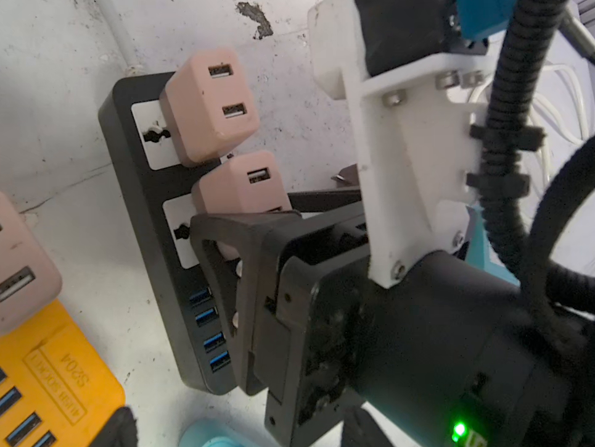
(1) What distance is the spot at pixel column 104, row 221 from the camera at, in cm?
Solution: 21.5 centimetres.
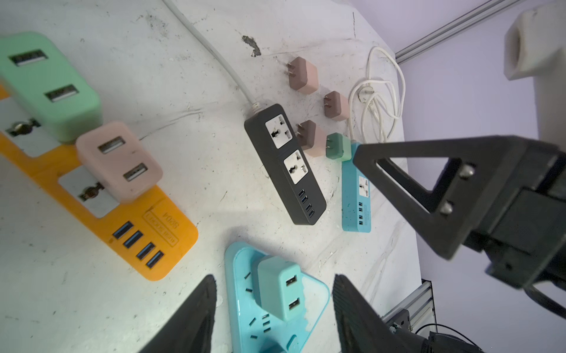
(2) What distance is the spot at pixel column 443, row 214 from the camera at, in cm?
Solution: 11.3 centimetres.
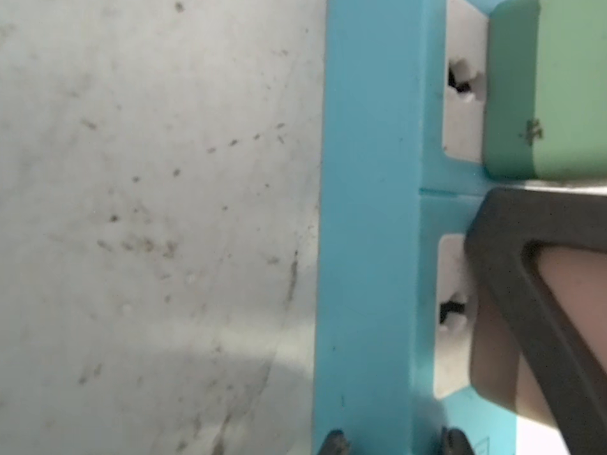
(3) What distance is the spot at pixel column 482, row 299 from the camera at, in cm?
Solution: 9.7 centimetres.
